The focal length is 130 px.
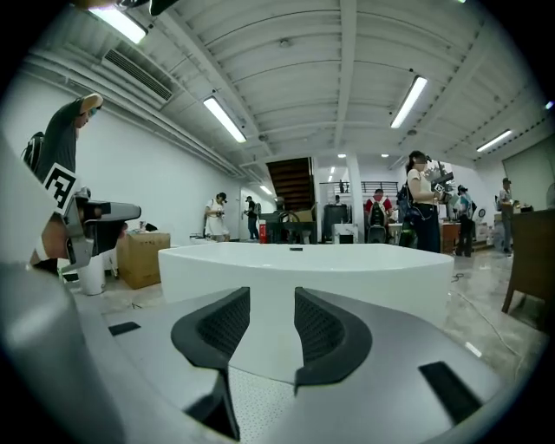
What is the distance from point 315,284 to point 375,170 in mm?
6929

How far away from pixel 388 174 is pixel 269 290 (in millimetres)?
7059

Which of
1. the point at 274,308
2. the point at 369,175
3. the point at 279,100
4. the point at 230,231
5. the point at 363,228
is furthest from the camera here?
the point at 369,175

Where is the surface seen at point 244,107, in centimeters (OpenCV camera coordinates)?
(-54.1, -192.0, 172.8)

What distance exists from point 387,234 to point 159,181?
4.287 meters

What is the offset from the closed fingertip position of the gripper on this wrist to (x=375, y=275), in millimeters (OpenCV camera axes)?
(287, 97, 202)

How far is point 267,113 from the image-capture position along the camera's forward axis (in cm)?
203.3

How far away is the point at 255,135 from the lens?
94.36 inches

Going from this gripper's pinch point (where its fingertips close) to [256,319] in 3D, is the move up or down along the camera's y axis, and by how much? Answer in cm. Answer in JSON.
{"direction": "down", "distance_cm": 28.6}

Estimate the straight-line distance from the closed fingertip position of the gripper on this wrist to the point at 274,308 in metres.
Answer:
0.354

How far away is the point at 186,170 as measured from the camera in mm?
2467

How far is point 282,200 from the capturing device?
428.9 centimetres

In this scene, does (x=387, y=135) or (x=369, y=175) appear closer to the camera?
(x=387, y=135)

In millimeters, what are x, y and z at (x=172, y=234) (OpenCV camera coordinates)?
(-2045, 231, 2169)

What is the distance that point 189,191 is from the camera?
8.508 ft

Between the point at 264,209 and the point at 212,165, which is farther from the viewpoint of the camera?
the point at 264,209

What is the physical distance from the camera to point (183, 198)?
2.451 meters

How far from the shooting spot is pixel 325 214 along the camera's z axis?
3.091 m

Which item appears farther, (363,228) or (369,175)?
(369,175)

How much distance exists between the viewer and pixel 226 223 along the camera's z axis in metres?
3.901

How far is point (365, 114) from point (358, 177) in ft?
4.446

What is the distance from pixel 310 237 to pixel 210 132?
10.889 ft

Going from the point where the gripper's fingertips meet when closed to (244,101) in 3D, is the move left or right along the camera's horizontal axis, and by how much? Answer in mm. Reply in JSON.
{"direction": "left", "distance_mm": 538}

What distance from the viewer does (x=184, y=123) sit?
1.948m

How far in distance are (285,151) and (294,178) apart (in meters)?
0.987

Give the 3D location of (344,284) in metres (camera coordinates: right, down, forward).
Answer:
(0.194, 0.177, 0.330)

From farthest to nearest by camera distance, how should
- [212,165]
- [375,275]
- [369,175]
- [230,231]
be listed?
[369,175]
[230,231]
[212,165]
[375,275]
